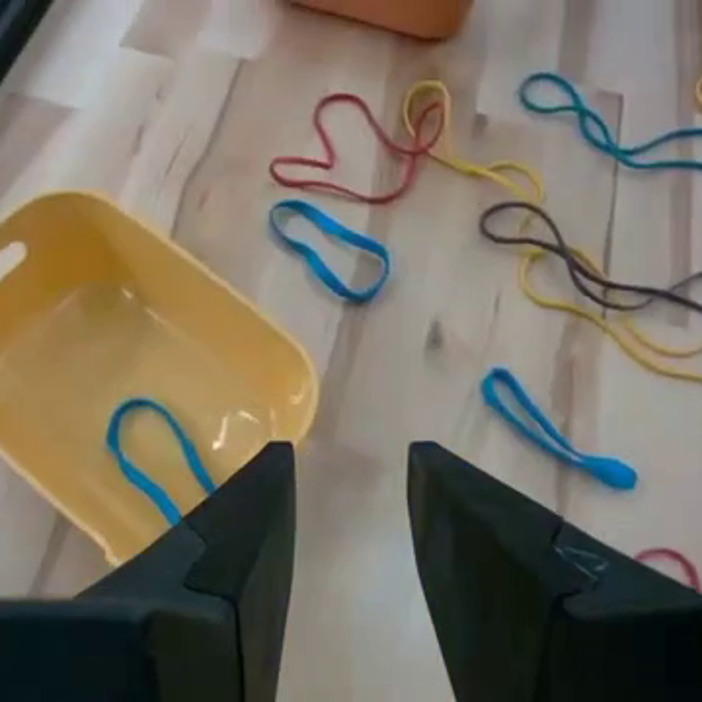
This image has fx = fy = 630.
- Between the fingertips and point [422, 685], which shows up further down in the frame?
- point [422, 685]
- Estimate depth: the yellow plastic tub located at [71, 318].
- approximately 30.4 cm
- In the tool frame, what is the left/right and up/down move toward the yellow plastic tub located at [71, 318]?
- 11.9 cm to the left, 3.1 cm down
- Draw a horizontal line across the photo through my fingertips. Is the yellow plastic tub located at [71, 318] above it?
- yes
